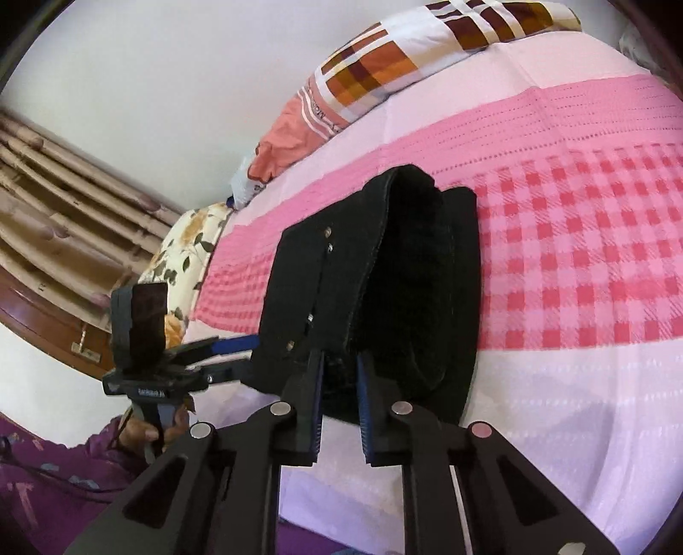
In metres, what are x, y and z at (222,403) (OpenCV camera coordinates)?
(-0.191, 0.184, 0.373)

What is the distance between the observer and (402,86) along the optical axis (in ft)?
1.257

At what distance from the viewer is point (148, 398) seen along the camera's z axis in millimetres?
166

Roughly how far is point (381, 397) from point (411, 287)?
105 mm

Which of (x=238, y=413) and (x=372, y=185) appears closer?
(x=372, y=185)

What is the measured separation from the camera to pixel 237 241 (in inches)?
26.56

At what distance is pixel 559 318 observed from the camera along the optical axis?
0.123 m

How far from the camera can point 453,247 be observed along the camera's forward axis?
183 millimetres

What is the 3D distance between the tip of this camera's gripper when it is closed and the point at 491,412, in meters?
0.104

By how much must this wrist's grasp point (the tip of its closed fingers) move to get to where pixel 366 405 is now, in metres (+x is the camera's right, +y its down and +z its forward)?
(0.008, 0.003, -0.045)

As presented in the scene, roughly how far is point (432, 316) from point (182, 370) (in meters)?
0.210

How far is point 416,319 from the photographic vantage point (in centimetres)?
17.2

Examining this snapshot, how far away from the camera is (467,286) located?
171 millimetres

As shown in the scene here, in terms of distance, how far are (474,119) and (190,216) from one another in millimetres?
1065

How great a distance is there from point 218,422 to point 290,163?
2.024 feet

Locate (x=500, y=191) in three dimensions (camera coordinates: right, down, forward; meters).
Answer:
(0.141, -0.087, 0.188)

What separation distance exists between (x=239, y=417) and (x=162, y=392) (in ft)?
0.600

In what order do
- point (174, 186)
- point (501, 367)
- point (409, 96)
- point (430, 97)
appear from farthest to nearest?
1. point (174, 186)
2. point (409, 96)
3. point (430, 97)
4. point (501, 367)

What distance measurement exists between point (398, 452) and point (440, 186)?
250mm

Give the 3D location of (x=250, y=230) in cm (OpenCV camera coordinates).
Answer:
(-23.0, -15.5, 64.1)

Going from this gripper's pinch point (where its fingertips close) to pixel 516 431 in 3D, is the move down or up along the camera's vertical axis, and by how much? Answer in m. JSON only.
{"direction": "down", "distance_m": 0.049}

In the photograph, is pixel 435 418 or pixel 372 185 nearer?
pixel 435 418

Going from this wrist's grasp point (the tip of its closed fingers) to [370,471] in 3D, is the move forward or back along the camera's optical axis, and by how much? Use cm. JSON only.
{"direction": "forward", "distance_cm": 4.0}

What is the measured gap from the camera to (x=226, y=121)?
67.2 centimetres

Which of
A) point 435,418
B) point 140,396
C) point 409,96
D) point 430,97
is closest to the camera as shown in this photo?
point 435,418

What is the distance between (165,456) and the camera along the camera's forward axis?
0.170ft

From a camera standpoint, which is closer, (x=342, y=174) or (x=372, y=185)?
(x=372, y=185)
